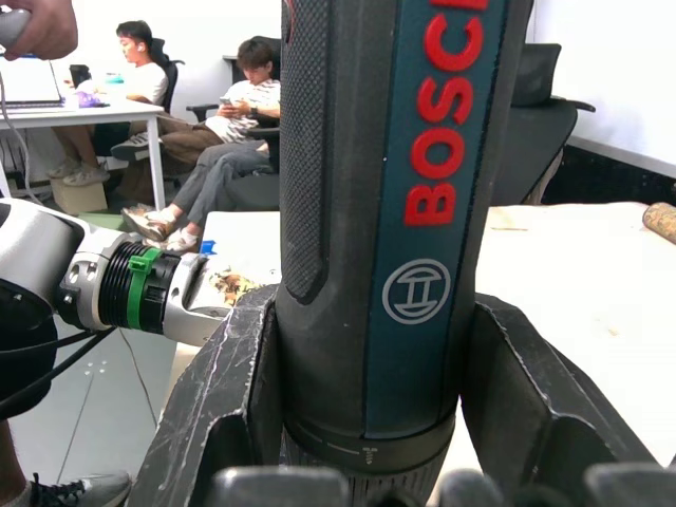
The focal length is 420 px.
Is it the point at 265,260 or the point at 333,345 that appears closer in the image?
the point at 333,345

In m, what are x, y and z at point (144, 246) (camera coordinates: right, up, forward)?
(-0.129, 0.001, 0.271)

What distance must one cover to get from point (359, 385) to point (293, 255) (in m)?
0.03

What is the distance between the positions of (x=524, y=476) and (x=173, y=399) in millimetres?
54

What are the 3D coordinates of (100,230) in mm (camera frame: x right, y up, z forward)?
(-156, 11, 268)

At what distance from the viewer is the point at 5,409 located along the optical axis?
0.883 feet

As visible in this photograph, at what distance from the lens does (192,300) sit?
0.850 feet

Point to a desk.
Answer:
[118, 110]

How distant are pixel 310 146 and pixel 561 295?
47.9 cm

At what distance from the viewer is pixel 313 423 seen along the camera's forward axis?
0.08 metres

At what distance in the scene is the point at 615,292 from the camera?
0.47 metres

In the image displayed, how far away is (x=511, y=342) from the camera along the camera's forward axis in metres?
0.07

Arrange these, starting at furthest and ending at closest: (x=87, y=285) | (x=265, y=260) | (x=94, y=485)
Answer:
(x=94, y=485), (x=265, y=260), (x=87, y=285)

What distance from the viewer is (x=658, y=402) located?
1.024 ft

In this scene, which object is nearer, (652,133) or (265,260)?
(265,260)

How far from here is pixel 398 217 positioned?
6.0 centimetres

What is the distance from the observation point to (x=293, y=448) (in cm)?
8.3
